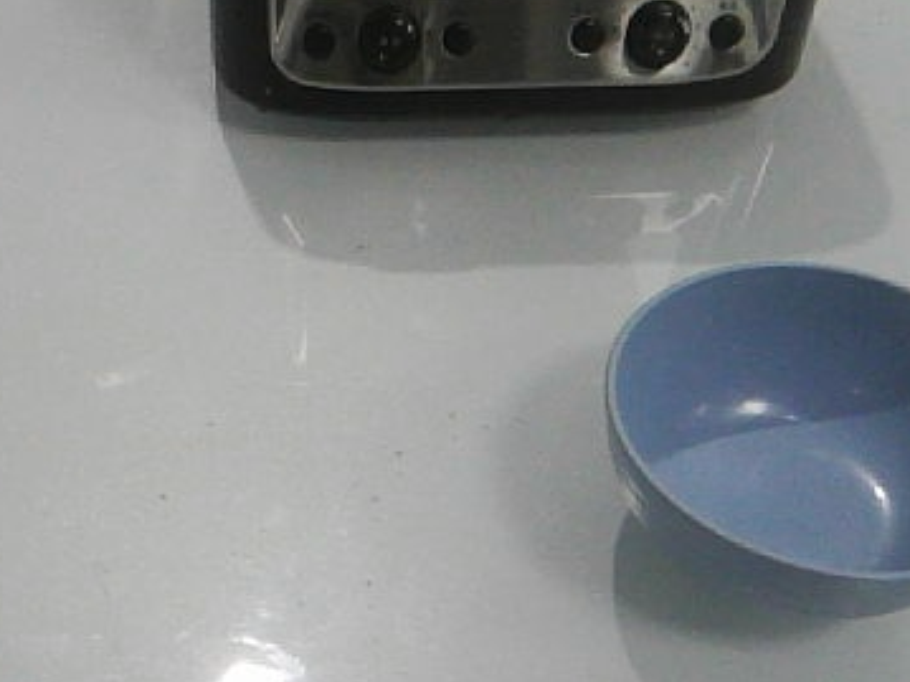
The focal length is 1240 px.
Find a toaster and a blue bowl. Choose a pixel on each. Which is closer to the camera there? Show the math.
Toaster: pixel (313, 39), depth ≈ 53.6 cm
Blue bowl: pixel (825, 444), depth ≈ 44.1 cm
Comparison: 44.1 < 53.6
Answer: blue bowl
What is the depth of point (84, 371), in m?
0.478
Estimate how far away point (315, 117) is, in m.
0.581
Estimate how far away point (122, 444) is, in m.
0.454
